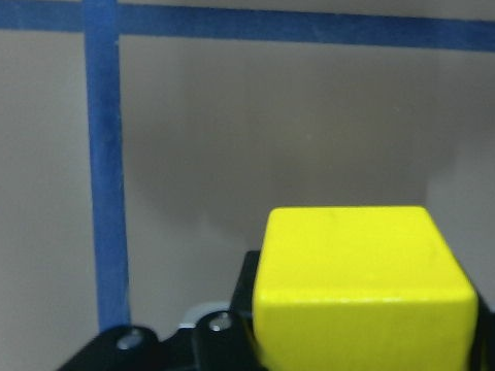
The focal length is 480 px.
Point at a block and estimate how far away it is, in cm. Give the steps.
Position in the image: (363, 289)
Opposite edges: (255, 288), (473, 288)
Size in pixels = 473 - 255 = 218 px
Physical size ≈ 4.9 cm
Depth = focal length · physical size / size in pixels = 480 · 4.9 / 218 = 10.8 cm
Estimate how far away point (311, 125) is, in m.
0.173
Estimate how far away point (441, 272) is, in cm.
11.3
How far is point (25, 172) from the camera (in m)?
0.174
